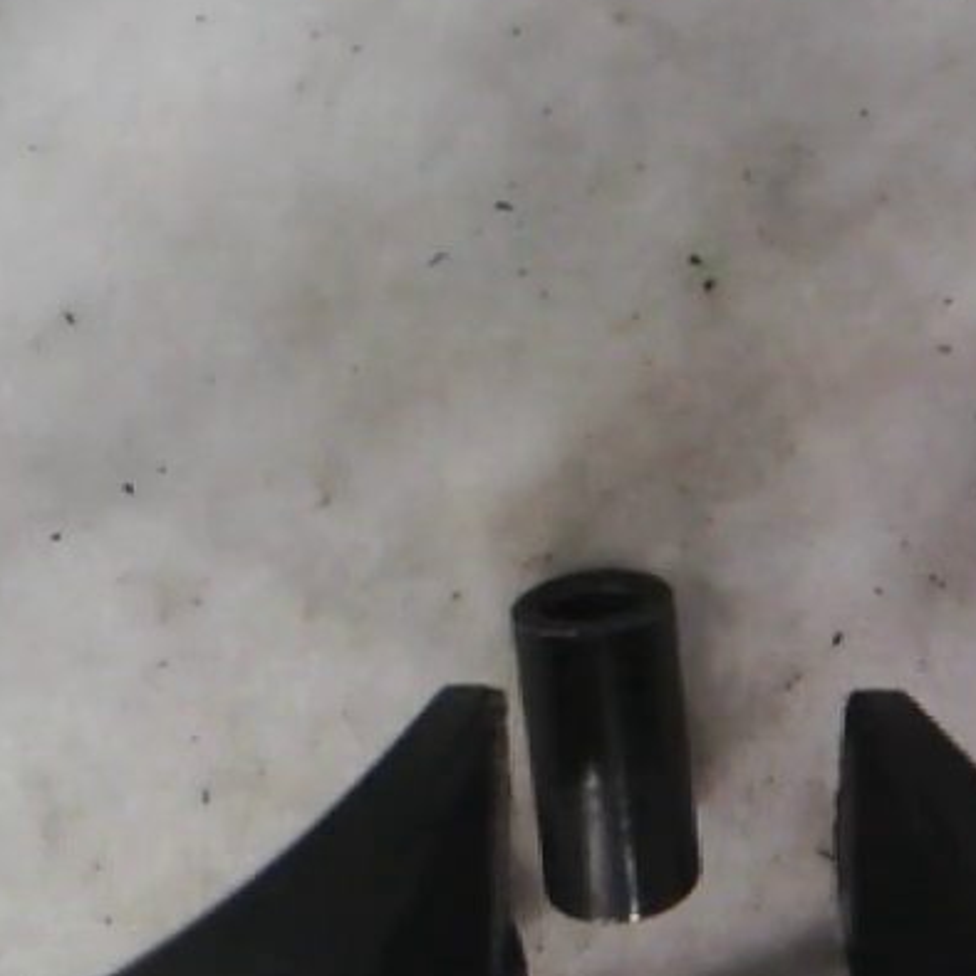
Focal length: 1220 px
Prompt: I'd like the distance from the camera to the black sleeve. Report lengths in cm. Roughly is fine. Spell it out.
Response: thirteen centimetres

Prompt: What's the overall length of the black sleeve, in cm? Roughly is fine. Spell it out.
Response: four centimetres

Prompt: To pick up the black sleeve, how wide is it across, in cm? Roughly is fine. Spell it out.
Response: two centimetres

